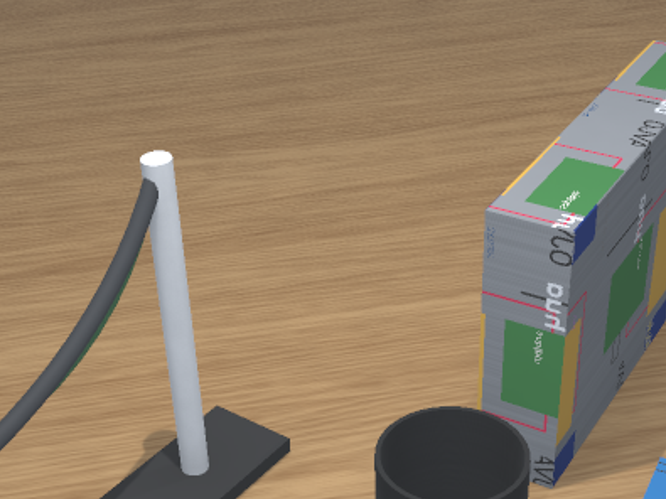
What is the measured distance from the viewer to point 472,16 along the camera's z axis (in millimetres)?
1527

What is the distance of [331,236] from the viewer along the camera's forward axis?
3.626ft

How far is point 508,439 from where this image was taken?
0.72m

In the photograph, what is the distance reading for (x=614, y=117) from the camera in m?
0.84

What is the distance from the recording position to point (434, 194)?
1162 mm

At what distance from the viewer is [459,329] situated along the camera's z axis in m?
0.98

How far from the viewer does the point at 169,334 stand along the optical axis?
0.77 m

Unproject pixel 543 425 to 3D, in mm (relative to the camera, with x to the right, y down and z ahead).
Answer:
(133, 111, 799)

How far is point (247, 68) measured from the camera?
142.1 centimetres

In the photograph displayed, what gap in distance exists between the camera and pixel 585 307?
0.78 meters
